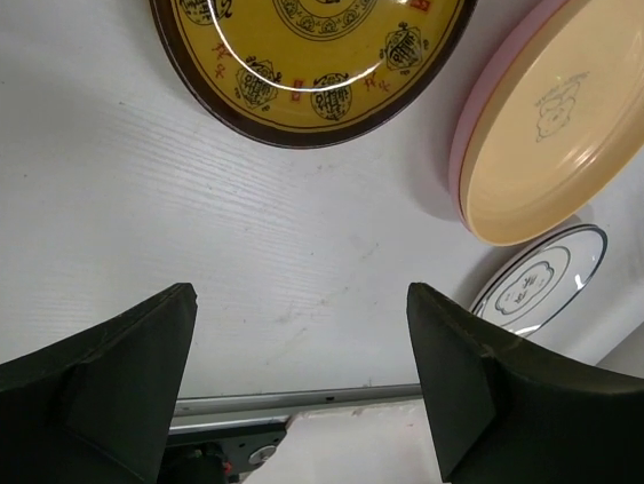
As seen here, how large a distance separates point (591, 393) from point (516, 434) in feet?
0.07

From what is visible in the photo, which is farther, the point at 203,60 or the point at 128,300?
the point at 128,300

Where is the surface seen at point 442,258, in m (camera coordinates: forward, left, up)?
(0.379, -0.101, -0.014)

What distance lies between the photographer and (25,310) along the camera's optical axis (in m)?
0.23

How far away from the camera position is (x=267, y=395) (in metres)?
0.39

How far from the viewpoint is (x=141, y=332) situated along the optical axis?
10.4 cm

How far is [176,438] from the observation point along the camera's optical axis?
0.37 metres

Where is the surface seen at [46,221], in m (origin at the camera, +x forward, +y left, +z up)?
(0.202, 0.127, 0.009)

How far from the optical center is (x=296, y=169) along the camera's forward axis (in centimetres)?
24.9

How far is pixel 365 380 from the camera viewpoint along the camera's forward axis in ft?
1.53

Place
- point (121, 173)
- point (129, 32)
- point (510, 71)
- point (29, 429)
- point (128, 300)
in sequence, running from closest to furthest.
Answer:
point (29, 429)
point (129, 32)
point (121, 173)
point (510, 71)
point (128, 300)

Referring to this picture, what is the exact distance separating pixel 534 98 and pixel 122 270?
262 mm

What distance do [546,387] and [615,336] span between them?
955 mm

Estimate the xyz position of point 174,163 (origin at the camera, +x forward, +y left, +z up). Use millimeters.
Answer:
(212, 71, 38)

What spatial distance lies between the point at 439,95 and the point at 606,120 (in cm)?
16.1

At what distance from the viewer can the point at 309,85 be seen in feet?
0.69

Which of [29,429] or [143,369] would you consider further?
[143,369]

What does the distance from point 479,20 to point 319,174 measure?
0.12 meters

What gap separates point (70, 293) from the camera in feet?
0.76

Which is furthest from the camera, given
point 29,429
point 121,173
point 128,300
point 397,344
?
point 397,344

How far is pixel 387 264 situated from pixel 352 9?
0.20m

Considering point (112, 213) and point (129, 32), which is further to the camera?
point (112, 213)

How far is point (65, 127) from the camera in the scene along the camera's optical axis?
0.18 metres
